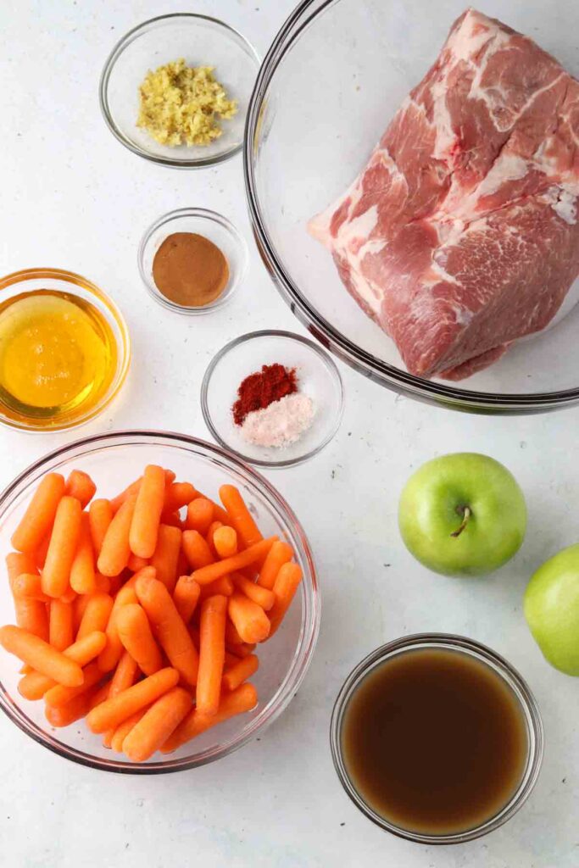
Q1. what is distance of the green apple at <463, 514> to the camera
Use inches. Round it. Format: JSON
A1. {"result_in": 31}

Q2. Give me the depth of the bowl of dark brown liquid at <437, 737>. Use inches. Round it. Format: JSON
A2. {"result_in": 31}

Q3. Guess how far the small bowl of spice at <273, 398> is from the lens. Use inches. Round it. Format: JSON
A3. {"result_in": 33}

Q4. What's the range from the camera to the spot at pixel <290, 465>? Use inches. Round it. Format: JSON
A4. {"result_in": 33}

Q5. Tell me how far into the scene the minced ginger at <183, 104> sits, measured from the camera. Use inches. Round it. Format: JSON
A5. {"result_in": 33}

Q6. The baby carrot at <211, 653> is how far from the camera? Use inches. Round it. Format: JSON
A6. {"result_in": 29}

